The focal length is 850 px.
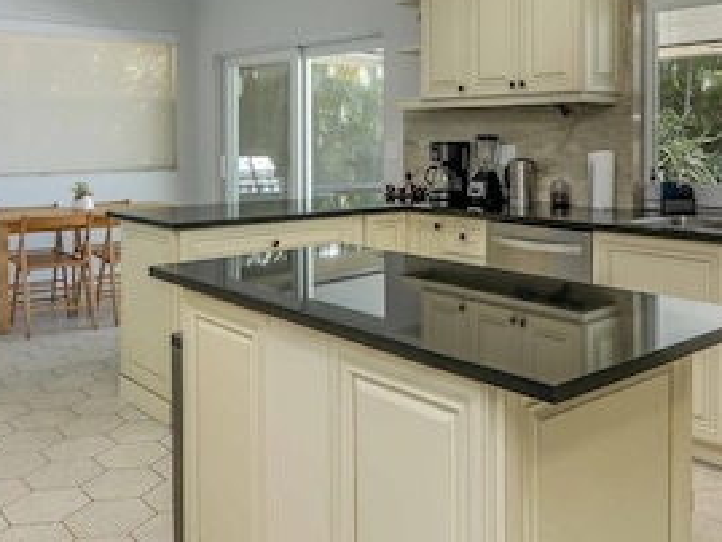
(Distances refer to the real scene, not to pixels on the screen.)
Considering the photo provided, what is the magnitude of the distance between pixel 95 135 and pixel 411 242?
3717mm

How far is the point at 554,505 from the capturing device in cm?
154

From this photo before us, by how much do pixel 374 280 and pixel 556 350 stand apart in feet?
2.55

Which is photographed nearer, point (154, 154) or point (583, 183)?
point (583, 183)

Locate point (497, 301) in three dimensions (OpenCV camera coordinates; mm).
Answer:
(304, 63, 1869)

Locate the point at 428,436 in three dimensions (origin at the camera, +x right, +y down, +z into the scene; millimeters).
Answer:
(127, 296, 1597)

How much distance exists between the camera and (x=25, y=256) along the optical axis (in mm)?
5609

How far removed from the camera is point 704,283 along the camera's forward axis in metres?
3.15

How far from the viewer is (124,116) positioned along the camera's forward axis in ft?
23.8

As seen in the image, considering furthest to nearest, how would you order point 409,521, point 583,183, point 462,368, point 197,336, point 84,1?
point 84,1 > point 583,183 > point 197,336 > point 409,521 > point 462,368

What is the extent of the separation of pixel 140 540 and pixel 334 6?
4088 mm

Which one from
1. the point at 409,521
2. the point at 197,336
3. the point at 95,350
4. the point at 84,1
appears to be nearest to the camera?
the point at 409,521

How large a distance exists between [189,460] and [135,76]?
5.52 meters

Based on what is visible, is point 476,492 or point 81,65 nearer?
point 476,492

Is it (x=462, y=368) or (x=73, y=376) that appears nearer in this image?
(x=462, y=368)

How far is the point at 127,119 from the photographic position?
7.26 metres

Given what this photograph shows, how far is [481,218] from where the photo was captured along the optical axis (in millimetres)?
4098

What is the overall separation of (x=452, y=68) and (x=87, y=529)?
277cm

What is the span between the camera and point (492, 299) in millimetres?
1899

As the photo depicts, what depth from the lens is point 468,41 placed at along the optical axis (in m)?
4.32

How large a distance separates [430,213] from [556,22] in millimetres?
1158

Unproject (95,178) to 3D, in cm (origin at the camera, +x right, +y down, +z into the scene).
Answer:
(-217, -79, 718)

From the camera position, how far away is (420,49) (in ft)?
15.9
